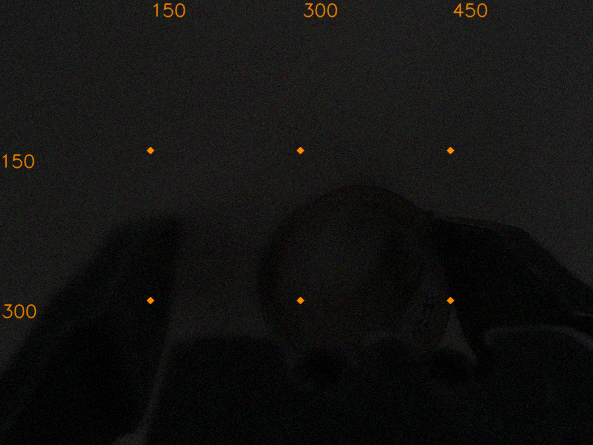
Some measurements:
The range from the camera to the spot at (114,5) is 98 millimeters.
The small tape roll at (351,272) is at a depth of 116 millimeters.
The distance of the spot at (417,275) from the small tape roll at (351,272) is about 17 millimeters.
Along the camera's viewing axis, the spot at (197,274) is 103 millimeters out.
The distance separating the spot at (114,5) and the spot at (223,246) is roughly 65 millimeters.
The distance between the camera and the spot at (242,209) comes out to 108 millimeters.
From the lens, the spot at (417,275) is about 111 millimeters away.
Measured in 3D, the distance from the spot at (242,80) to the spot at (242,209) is 34 millimeters.
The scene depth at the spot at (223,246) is 106 millimeters.
